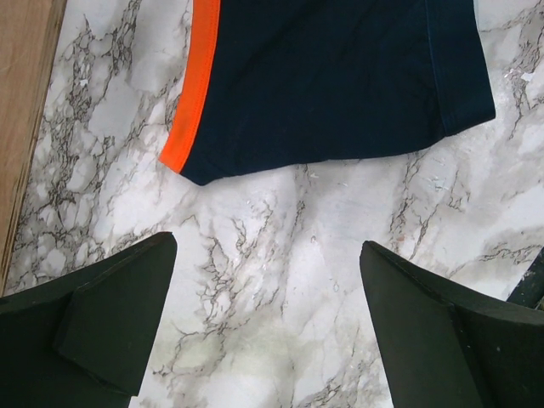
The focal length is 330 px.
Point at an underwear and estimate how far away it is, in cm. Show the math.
Location: (293, 81)
Edge pixels: (182, 92), (490, 92)
Apparent span = 490 - 182 = 308 px
Real span ~ 22.5 cm
Distance from the camera = focal length * real span / apparent span = 330 * 22.5 / 308 = 24.1 cm
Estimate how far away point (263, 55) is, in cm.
25.6
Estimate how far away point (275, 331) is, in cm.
28.8
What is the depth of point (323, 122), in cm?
25.2
